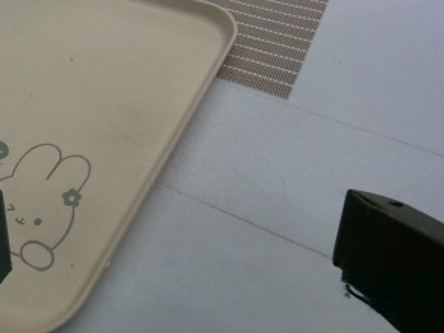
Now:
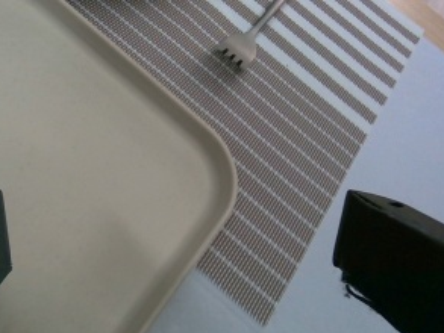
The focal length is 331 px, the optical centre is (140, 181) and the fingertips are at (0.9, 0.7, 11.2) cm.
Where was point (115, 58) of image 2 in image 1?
out of view
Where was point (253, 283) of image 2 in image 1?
[271, 79]
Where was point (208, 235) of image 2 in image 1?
[218, 61]
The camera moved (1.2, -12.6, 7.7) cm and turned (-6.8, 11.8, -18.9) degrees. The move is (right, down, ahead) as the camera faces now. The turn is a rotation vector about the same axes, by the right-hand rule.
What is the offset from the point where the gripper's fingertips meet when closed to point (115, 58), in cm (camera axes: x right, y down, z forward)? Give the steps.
In image 1: out of view, so can't triangulate
Depth by eye ≈ 17.9 cm
Right of the camera = (x - centre x) × depth / focal length = (115 - 140) × 17.9 / 331 = -1.4 cm
Down from the camera = (y - centre y) × depth / focal length = (58 - 181) × 17.9 / 331 = -6.7 cm
Offset = (right, down, depth) - fingertips = (-1.4, -6.7, 17.9) - (0.9, 0.7, 11.2) = (-2.3, -7.4, 6.7) cm
Is that point where the fingertips would close? no
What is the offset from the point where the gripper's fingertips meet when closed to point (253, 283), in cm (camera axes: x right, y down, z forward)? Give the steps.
In image 1: (271, 79)
Lens distortion: small
Corrected for the turn = (271, 79) rotated by (6.8, -11.8, 18.9) degrees = (232, 80)
Disparity in y = 80 - 283 = -203 px
Pixels from centre = 80 - 181 = -101 px
Depth = (focal length × move down - pixels from centre × move ahead) / disparity = (331 × (-12.6) - (-101) × 7.7) / (-203) = (-4170.6 - (-777.7)) / (-203) = -3392.9 / (-203) = 16.7 cm
Right of the camera = (x - centre x) × depth / focal length = (253 - 140) × 16.7 / 331 = 5.7 cm
Down from the camera = (y - centre y) × depth / focal length = (283 - 181) × 16.7 / 331 = 5.1 cm
Offset = (right, down, depth) - fingertips = (5.7, 5.1, 16.7) - (0.9, 0.7, 11.2) = (4.8, 4.4, 5.5) cm
Is that point where the fingertips would close? no
